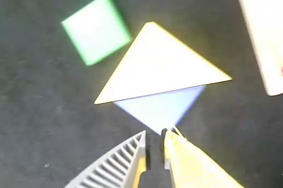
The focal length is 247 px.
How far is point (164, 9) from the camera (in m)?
0.175
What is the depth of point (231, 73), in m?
0.178
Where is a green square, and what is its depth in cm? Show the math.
Position in the image: (96, 29)
Edges: (83, 7), (111, 53)
Size in the image = sqrt((111 - 83)^2 + (53 - 7)^2) = 54 px
Physical size ≈ 3.6 cm
Distance from the camera = focal length * physical size / size in the image = 247 * 3.6 / 54 = 16.5 cm
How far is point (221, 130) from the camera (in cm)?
18.8
